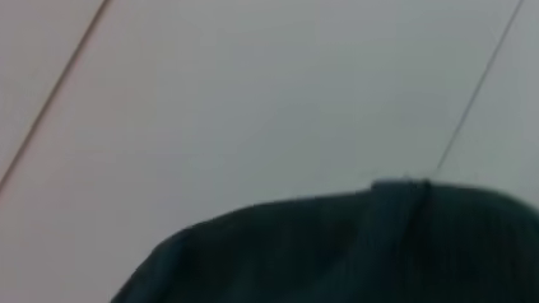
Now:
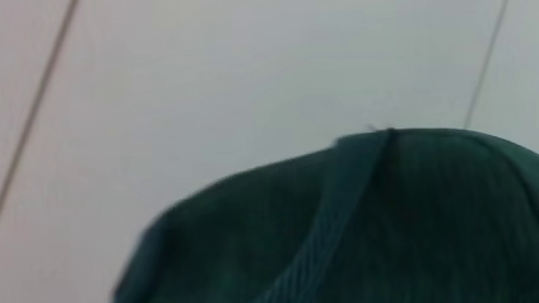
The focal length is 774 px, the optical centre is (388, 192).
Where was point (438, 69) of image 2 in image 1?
[422, 118]
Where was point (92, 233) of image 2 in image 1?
[83, 223]
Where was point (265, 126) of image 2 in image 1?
[257, 148]
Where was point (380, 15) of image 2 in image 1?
[378, 63]
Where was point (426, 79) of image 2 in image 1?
[409, 126]
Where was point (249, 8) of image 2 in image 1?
[263, 40]
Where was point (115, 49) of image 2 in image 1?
[137, 60]
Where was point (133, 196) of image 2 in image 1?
[126, 195]
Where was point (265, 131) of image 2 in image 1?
[256, 153]
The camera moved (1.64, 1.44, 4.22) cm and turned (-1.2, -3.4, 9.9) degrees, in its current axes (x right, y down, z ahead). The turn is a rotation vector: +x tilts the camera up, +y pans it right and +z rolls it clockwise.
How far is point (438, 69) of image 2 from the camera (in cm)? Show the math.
Match in image 1: (422, 118)
Lens distortion: small
With the camera's turn undone = (422, 118) rotated by (1.2, 3.4, -9.9) degrees = (453, 93)
Disparity in y = 93 - 69 = 24 px
Pixels from centre = 93 - 192 = -99 px
Depth = (focal length · move down - pixels from centre · move ahead) / disparity = (774 · 1.44 - (-99) · 4.22) / 24 = (1114.56 - (-417.78)) / 24 = 1532.34 / 24 = 63.8 cm
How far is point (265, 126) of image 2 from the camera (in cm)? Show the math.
Match in image 1: (257, 148)
Lens distortion: small
With the camera's turn undone = (257, 148) rotated by (1.2, 3.4, -9.9) degrees = (297, 151)
Disparity in x = 297 - 265 = 32 px
Pixels from centre = 297 - 388 = -91 px
Depth = (focal length · move right - pixels from centre · move ahead) / disparity = (774 · 1.64 - (-91) · 4.22) / 32 = (1269.36 - (-384.02)) / 32 = 1653.38 / 32 = 51.7 cm
